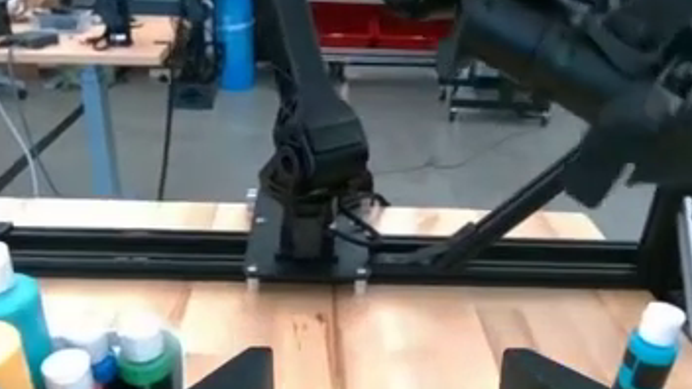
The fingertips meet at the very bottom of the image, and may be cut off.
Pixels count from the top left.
What's the approach distance from the fingertips to the green bottle located at x=146, y=362 in centimeters? Number only.
26.6
Are my finger tips less than 13 cm off from the teal bottle located at x=6, y=291? Yes or no?
No.
Is the white-capped blue bottle located at x=653, y=344 located at the right of the gripper, in this picture? Yes or no?
Yes.
The white-capped blue bottle located at x=653, y=344 — how far ahead of the fingertips along the approach axis in centimeters? Number only.
31.6
How far must the arm move sideways so the gripper is aligned with the green bottle located at x=146, y=362 in centimeters? Number only. Positive means right.
-13.1
